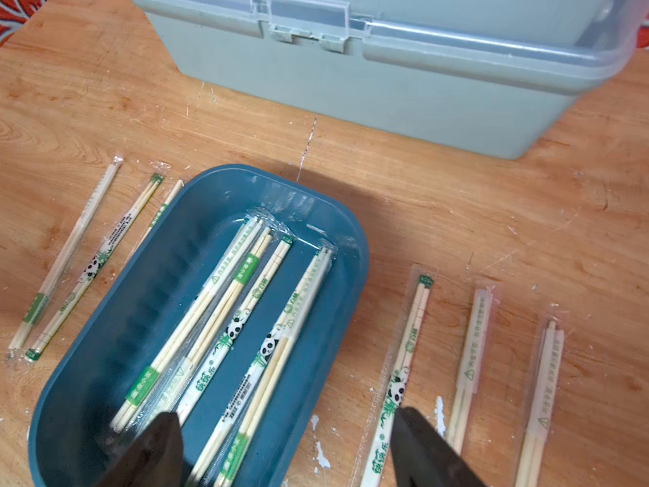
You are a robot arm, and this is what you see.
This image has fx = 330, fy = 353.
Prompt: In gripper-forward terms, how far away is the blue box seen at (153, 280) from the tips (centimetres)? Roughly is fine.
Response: 17 cm more.

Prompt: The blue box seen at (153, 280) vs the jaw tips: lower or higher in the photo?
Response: In the photo, the blue box seen at (153, 280) appears higher than the jaw tips.

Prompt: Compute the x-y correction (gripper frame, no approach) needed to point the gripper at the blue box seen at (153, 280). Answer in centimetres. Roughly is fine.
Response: You'd move 12 cm to the left and 7 cm down.

